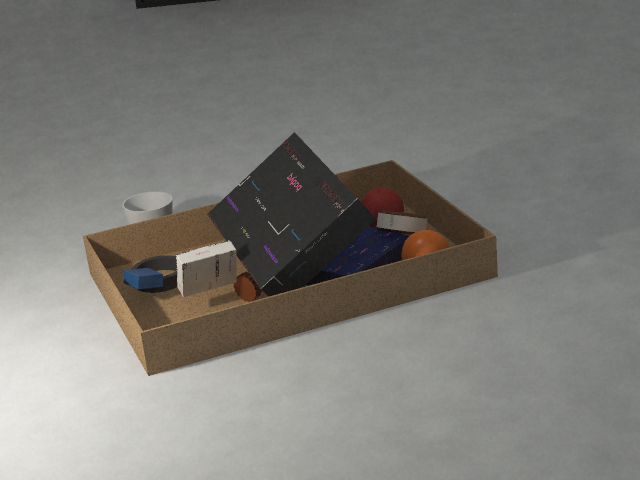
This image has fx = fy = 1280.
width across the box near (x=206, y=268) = 0.10m
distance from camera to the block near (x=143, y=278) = 2.10m
